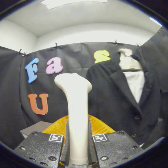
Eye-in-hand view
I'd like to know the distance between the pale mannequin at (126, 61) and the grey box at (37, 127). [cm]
79.1 centimeters
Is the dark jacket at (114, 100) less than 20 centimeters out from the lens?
no
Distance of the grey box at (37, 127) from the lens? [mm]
421 millimeters
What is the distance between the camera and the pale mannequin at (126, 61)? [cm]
30.5 centimeters
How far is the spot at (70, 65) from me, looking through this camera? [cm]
75.1 centimeters
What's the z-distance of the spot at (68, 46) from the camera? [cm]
78.0 centimeters
